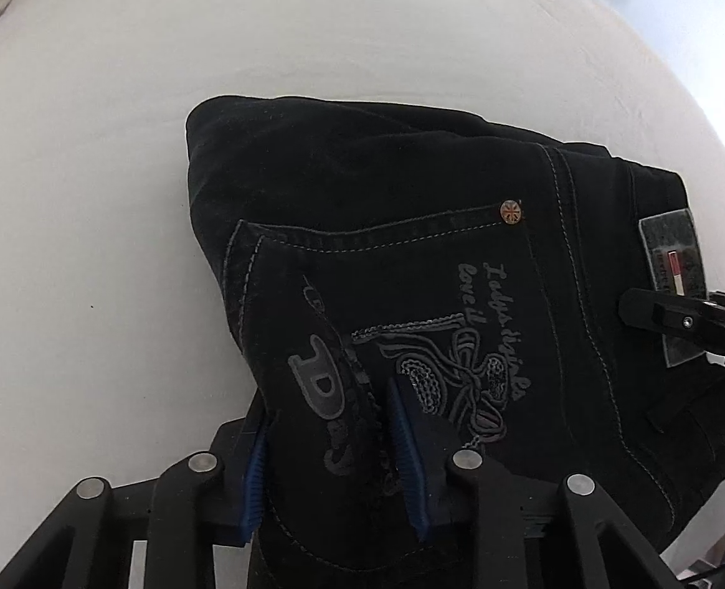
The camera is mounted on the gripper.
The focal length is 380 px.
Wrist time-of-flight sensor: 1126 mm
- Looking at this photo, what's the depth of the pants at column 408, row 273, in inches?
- 5.4 inches
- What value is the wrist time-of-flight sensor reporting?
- The wrist time-of-flight sensor reads 1126 mm.
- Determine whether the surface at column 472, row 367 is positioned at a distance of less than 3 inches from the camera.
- no
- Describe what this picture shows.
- A pair of folded black pants with an embroidered pocket lies on a white surface, with black gripper fingers with blue pads reaching over it.
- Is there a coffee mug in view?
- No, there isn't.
